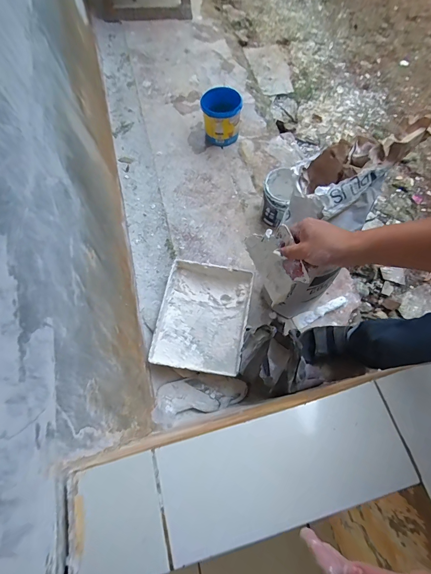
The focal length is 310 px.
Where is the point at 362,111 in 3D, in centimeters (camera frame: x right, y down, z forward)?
(78.7, -94.2, 162.7)

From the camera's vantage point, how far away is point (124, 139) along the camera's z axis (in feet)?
4.51

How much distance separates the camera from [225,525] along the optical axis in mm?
349

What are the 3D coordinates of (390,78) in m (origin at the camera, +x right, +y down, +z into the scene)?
(0.994, -1.184, 1.722)

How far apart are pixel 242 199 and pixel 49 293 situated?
94.6cm

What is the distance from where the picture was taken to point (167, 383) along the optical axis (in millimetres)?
972

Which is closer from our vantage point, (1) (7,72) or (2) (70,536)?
(2) (70,536)

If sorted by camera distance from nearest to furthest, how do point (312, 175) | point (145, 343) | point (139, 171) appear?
point (312, 175) → point (145, 343) → point (139, 171)

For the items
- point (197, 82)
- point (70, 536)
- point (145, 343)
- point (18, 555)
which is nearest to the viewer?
point (18, 555)

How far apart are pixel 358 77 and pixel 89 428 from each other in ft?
6.98

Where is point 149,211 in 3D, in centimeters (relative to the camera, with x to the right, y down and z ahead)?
(-26.3, -30.4, 122.4)

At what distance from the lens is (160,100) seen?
58.09 inches

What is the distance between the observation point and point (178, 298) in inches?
40.86

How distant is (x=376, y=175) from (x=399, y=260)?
32.6 cm

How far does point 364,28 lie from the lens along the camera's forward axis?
6.298 ft

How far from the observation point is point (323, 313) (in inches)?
41.04

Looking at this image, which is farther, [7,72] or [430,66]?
[430,66]

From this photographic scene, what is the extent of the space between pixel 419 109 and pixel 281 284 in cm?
176.8

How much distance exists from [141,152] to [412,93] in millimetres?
1510

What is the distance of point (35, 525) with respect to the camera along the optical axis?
0.31 m

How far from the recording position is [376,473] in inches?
14.27

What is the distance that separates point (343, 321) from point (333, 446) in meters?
0.75

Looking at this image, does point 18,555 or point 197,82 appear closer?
point 18,555
